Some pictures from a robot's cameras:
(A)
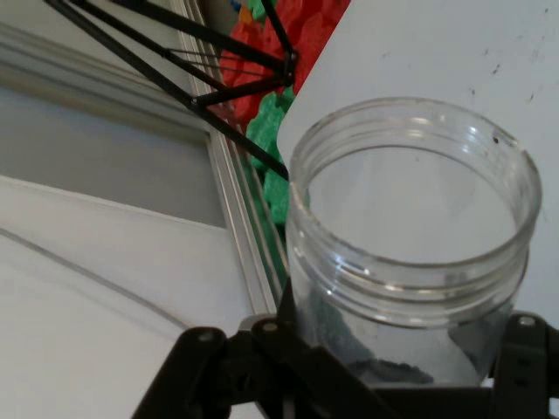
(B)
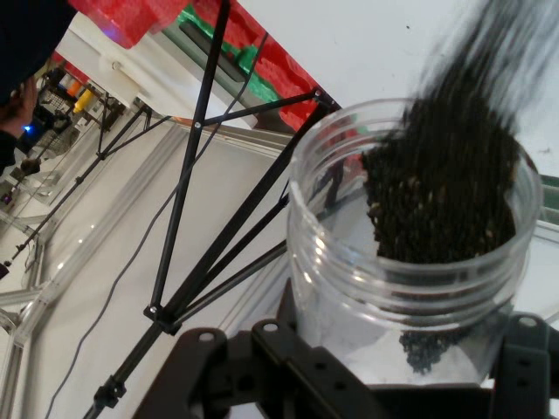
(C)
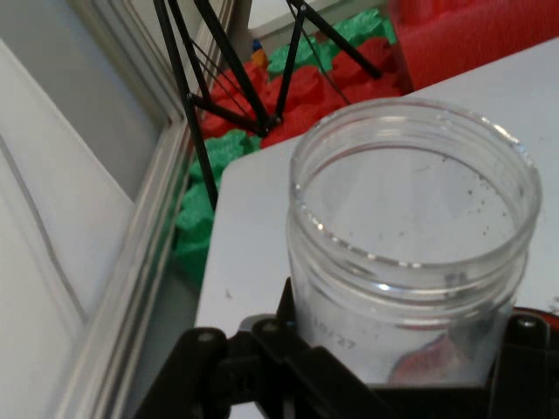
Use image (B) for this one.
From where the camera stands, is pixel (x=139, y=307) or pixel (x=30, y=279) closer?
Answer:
pixel (x=139, y=307)
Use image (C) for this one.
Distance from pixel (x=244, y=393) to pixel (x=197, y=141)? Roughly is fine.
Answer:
About 0.72 m.
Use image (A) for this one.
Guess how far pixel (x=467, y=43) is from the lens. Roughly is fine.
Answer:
About 0.48 m.
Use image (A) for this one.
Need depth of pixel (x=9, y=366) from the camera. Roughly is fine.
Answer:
The camera is 0.54 m from pixel (x=9, y=366).
